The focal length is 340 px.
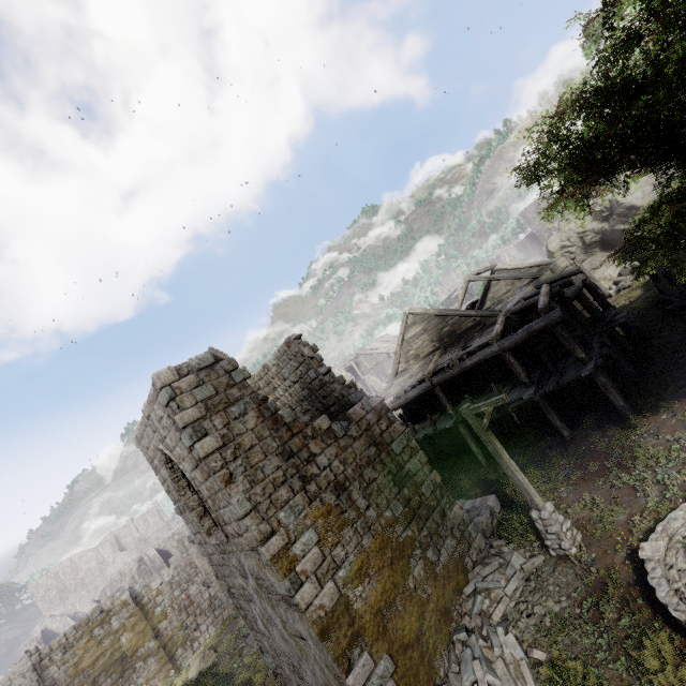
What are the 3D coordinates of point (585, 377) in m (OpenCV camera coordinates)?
(12.11, 1.74, 17.11)

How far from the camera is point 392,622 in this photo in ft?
28.6

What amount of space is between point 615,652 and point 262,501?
26.1ft

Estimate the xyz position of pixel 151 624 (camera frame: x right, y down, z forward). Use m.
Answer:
(-12.11, 17.82, 21.72)

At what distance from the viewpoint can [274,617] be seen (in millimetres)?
9328

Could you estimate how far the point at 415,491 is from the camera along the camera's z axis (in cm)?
1098

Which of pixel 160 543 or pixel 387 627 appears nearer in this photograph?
pixel 387 627

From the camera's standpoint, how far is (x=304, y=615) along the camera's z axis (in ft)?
25.7

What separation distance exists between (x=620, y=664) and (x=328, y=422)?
311 inches

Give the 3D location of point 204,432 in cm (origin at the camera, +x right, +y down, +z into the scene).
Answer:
(-341, 220, 842)

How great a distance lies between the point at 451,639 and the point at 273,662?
20.2ft

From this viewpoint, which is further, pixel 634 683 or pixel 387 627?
pixel 387 627

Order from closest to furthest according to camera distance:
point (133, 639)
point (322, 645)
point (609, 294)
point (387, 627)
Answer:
point (322, 645), point (387, 627), point (133, 639), point (609, 294)

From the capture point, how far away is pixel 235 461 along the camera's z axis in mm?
8547

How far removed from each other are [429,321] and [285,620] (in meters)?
15.4

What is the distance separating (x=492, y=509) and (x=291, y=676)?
8629 mm

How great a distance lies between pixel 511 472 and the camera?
10070mm

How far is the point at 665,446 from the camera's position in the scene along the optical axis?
34.8 feet

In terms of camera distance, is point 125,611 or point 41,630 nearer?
point 125,611

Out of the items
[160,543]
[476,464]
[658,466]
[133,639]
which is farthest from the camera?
[160,543]

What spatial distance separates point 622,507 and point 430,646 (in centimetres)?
655

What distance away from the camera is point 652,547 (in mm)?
7520

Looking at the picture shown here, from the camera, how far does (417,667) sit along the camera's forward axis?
8.52m
